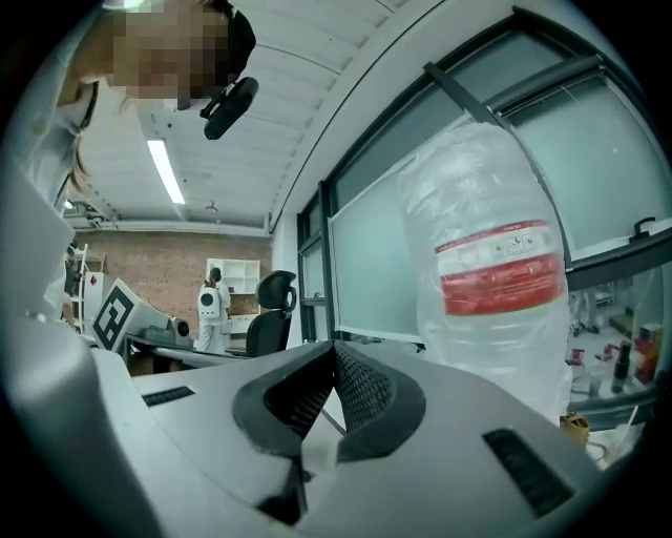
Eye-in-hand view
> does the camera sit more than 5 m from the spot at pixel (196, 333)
Nope
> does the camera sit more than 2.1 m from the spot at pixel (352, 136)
Nope
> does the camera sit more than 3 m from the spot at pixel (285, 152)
Nope
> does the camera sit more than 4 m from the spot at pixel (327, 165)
Nope
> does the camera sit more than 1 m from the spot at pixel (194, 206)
Yep
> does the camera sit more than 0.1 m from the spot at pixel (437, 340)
Yep
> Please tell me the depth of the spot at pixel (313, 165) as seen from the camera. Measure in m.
1.67 m
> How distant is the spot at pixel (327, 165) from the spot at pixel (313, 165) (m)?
0.16 m
